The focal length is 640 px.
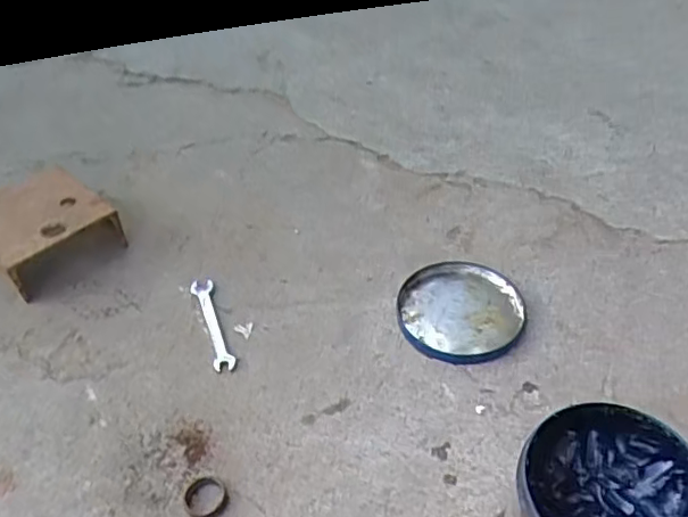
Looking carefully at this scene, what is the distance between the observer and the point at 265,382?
57.6cm

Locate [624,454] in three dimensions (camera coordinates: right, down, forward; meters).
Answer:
(0.201, 0.140, 0.449)

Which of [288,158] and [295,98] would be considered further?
[295,98]

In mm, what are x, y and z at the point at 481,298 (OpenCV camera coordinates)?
(137, 40, 631)

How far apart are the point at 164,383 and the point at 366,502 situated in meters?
0.213

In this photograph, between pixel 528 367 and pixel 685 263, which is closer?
pixel 528 367

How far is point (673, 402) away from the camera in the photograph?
543mm

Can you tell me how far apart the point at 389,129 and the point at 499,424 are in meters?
0.445

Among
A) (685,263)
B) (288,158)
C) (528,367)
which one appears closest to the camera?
(528,367)

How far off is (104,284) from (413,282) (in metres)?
0.318

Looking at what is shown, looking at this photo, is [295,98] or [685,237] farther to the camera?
[295,98]

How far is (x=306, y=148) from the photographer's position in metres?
0.830

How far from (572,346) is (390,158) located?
33.5cm

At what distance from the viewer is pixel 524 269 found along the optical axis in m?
0.665

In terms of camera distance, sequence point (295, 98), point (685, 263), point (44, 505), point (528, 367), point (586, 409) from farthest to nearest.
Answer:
1. point (295, 98)
2. point (685, 263)
3. point (528, 367)
4. point (44, 505)
5. point (586, 409)

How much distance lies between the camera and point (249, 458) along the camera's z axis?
52.2 centimetres

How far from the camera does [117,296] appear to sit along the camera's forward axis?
25.88 inches

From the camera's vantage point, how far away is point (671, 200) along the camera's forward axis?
74.4 cm

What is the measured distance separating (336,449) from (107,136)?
1.809ft

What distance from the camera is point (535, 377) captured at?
1.858ft

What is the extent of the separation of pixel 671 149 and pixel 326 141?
449mm

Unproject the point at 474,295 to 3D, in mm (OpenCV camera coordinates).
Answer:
(131, 37, 636)

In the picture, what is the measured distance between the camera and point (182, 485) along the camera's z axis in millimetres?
507
